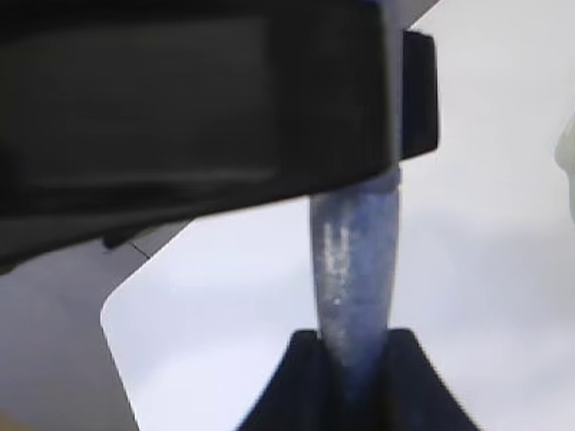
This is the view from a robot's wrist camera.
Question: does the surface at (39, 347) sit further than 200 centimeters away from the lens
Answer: no

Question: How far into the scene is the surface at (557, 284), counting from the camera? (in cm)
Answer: 49.9

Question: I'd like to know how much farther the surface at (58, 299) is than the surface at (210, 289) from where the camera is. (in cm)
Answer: 55.1

